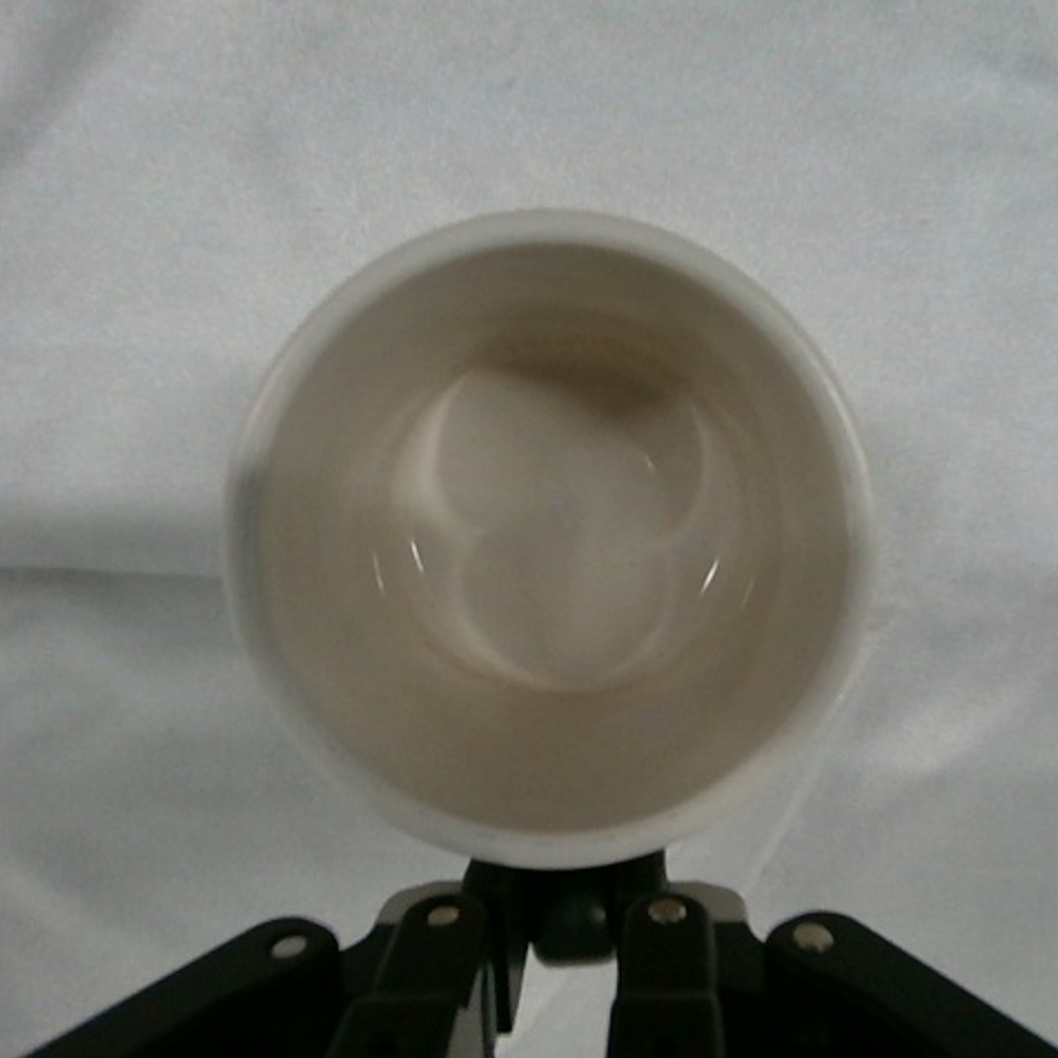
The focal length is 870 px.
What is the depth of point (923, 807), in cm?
24.0
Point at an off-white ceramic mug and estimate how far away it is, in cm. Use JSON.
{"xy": [551, 535], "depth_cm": 20.2}
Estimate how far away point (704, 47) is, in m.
0.22
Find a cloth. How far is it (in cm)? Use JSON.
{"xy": [1045, 210], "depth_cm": 22.7}
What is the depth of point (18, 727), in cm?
23.9
